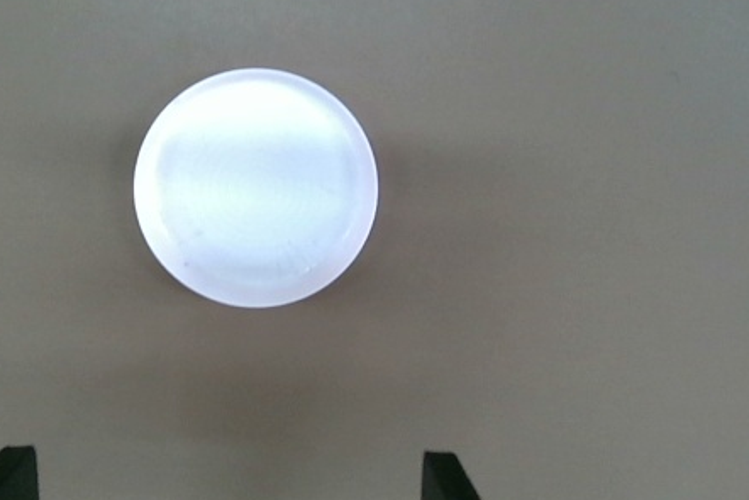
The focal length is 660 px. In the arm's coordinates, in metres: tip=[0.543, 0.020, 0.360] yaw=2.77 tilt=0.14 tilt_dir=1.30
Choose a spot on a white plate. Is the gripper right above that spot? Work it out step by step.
White plate: pixel (258, 166)
Spot straight below the gripper: (254, 189)
Gap right in the picture ≈ 0.004 m
Gap up in the picture ≈ 0.018 m
Picture right, in the arm's axes = (cos(yaw), sin(yaw)) = (cos(2.77), sin(2.77)) = (-0.932, 0.363)
Picture up, in the arm's axes = (-sin(yaw), cos(yaw)) = (-0.363, -0.932)
Move = gap right × picture right + gap up × picture up = 0.004 × (-0.932, 0.363) + 0.018 × (-0.363, -0.932) = (-0.010, -0.015) m
New position = tip + move = (0.543, 0.020) + (-0.010, -0.015) = (0.533, 0.005) m
Length of the move = √((-0.010)² + (-0.015)²) = 0.018 m
Lined up (within 0.02 m)? 0.018 < 0.02, so yes
